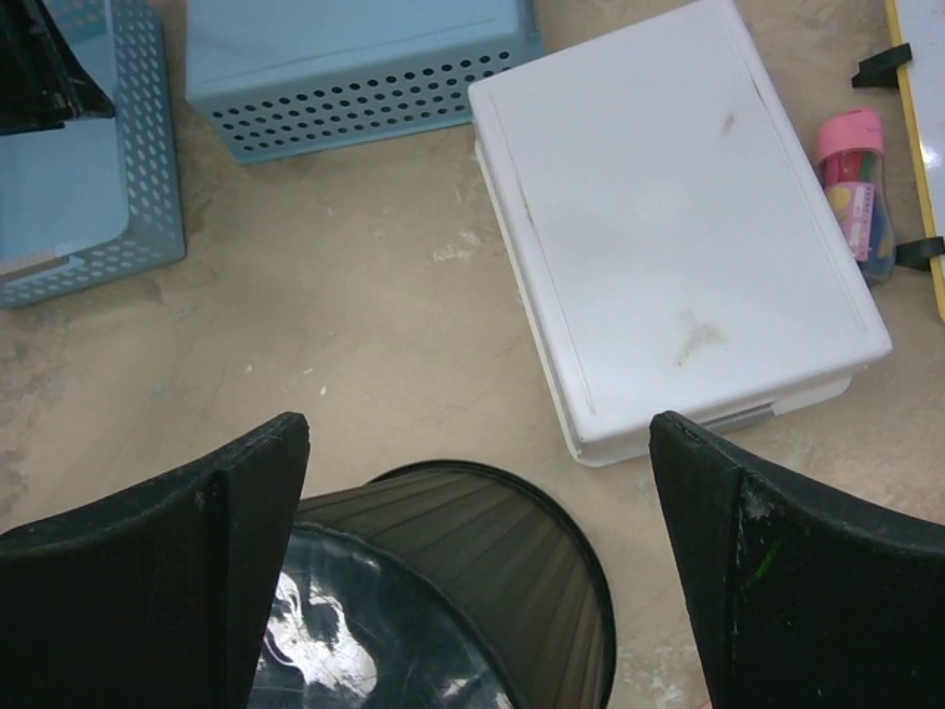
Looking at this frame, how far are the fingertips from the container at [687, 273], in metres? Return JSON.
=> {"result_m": 0.254}
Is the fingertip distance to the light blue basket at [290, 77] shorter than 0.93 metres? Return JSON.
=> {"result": true}
